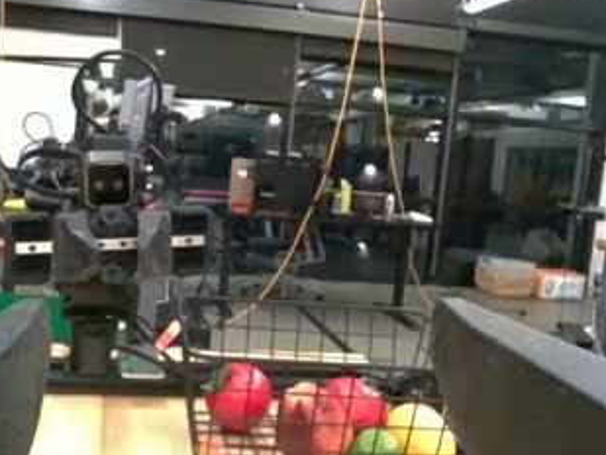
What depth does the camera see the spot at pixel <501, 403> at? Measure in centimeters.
9.7 centimeters

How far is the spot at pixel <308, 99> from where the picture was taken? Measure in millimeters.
4878 millimeters

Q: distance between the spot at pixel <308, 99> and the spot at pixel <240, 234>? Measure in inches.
48.8 inches

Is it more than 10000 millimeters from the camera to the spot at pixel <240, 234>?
No

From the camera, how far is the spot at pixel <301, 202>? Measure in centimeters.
419.5 centimeters

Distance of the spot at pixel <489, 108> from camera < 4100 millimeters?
No

